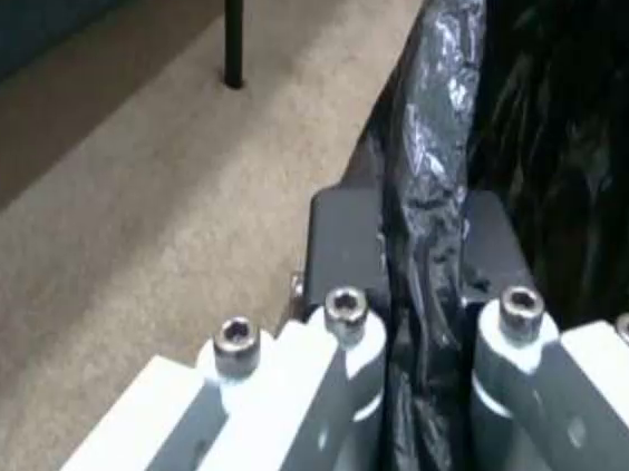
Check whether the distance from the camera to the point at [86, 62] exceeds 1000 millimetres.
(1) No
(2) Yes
(1)
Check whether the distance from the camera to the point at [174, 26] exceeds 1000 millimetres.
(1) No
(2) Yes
(1)
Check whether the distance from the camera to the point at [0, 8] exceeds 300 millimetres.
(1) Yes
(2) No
(1)
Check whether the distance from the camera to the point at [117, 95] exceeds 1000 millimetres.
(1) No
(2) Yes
(1)
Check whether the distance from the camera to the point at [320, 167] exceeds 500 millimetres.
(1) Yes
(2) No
(1)
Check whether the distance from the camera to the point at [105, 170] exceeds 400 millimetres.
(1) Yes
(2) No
(1)
